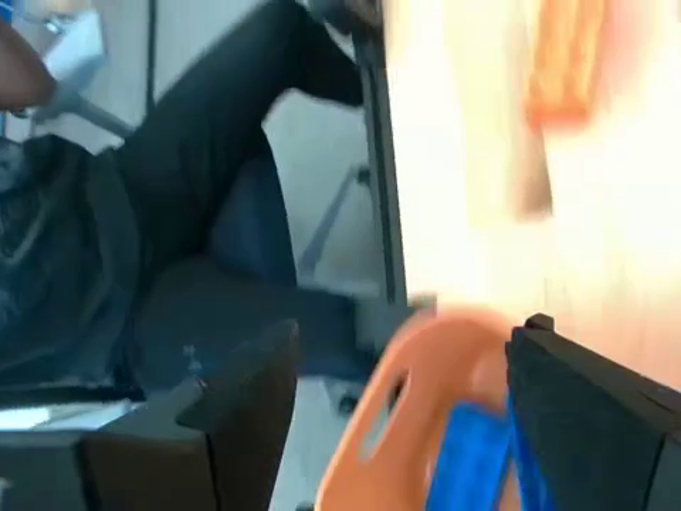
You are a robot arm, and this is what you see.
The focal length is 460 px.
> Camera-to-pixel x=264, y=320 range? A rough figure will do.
About 24 in.
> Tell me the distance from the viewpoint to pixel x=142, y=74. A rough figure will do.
About 87 in.
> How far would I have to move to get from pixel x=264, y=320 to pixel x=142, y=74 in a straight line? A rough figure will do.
About 80 in.
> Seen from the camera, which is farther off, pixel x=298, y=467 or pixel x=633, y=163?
Pixel x=298, y=467.
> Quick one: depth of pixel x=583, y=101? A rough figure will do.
About 9 in.
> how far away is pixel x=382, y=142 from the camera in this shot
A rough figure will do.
About 12 in.
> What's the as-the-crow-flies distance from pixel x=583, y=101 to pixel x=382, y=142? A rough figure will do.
About 5 in.
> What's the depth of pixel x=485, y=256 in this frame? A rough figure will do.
About 10 in.
